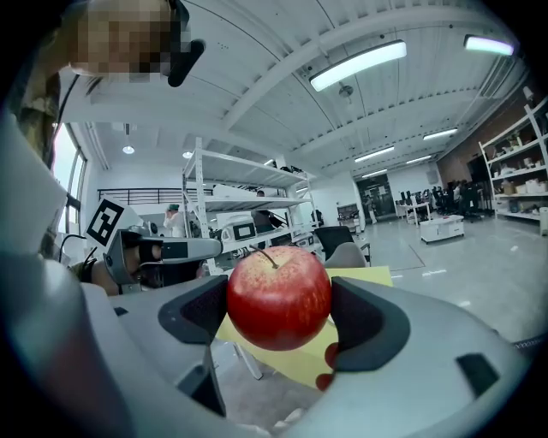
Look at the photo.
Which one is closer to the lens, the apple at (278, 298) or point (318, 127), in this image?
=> The apple at (278, 298).
